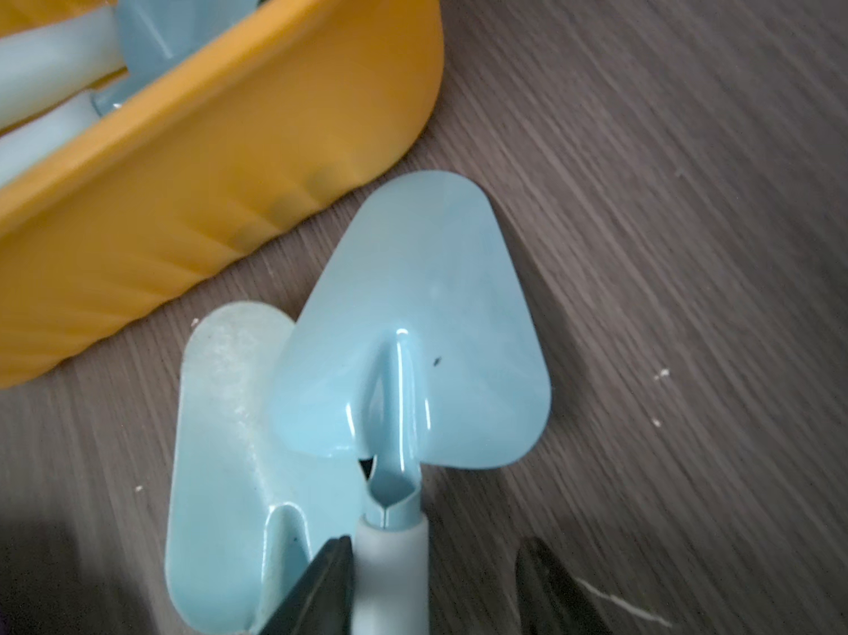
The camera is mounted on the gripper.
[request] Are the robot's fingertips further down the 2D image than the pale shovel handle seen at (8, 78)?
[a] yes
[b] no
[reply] a
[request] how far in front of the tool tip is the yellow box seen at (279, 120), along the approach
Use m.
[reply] 0.031 m.
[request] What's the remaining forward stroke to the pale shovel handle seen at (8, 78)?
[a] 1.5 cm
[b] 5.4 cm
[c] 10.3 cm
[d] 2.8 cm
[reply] c
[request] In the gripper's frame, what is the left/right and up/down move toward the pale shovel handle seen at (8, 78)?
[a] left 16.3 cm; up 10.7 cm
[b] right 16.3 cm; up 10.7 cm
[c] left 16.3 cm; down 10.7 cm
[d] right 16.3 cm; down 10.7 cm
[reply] a
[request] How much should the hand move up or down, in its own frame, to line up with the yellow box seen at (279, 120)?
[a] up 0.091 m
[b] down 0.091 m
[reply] a
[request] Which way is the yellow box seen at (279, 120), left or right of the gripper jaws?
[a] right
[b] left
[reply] b
